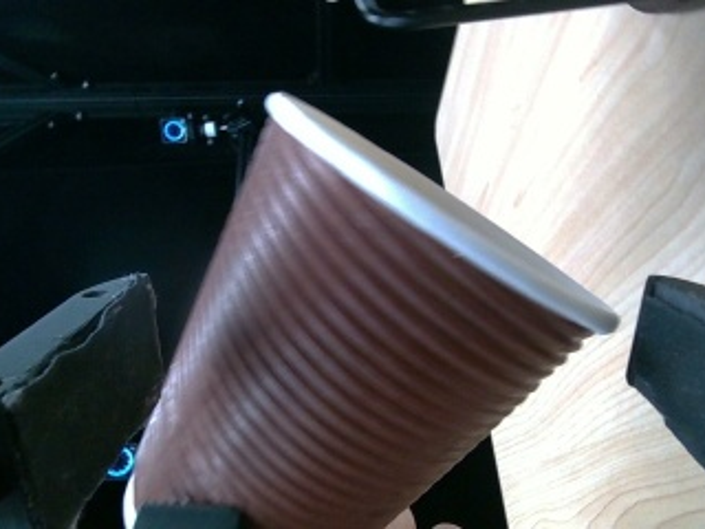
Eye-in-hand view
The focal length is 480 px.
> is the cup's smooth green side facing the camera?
No, it's brown and ridged.
> Range to pixel (104, 252) in inches?
50.1
> distance the cup at pixel (351, 364) and pixel (172, 49)
Report lengths in inches.
58.3
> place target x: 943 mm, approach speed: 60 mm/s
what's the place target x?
The place target x is 943 mm.
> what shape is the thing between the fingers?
It's a tapered cylinder, wider at the rim.
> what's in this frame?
A brown ridged cup with a white rim is tilted between dark gripper fingers, with a light wood surface on the right and a dark background on the left.
> Are the camera and the cup at pixel (351, 364) less than 8 inches apart?
Yep
